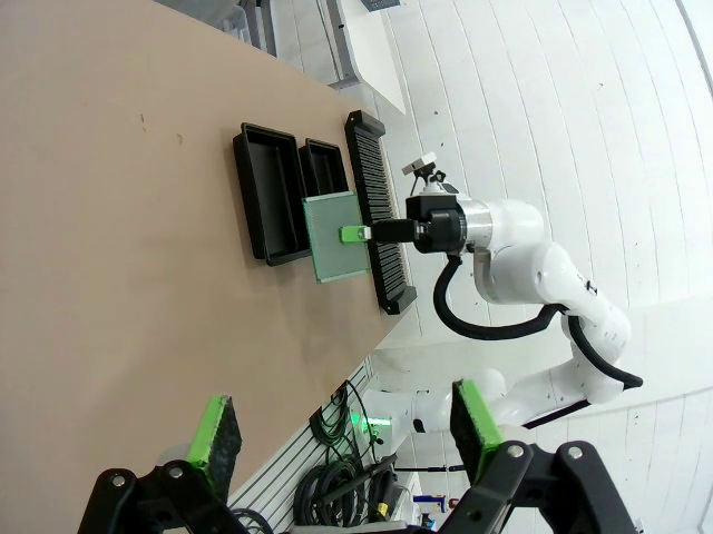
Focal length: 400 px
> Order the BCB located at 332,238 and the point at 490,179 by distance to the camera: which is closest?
The BCB located at 332,238
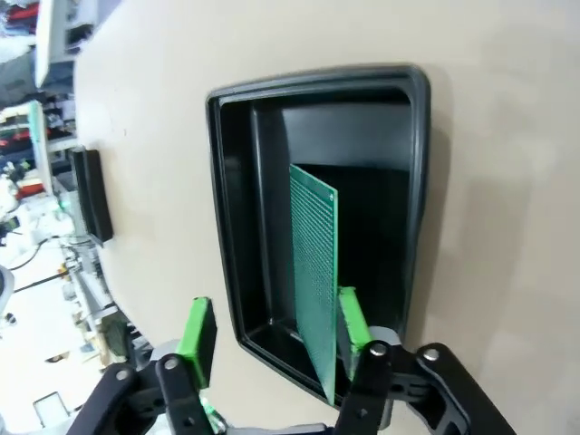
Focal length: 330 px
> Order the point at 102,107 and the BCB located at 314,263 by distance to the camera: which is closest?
The BCB located at 314,263
